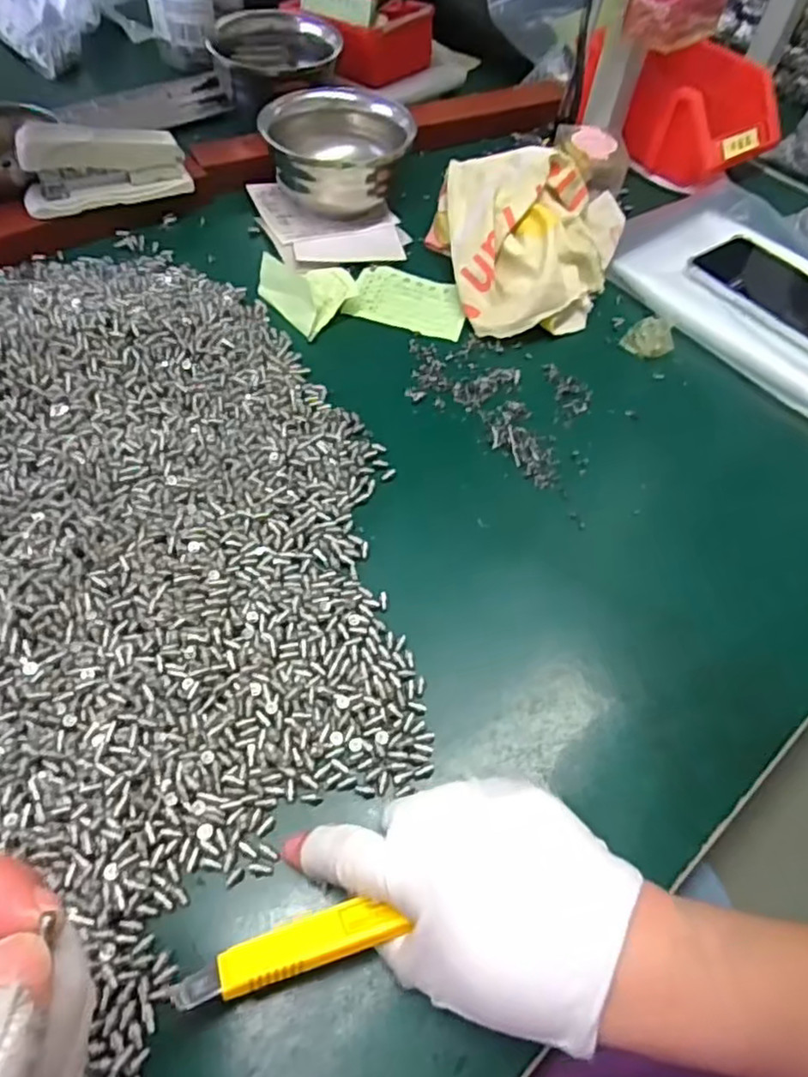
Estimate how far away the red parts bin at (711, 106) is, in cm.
63.1
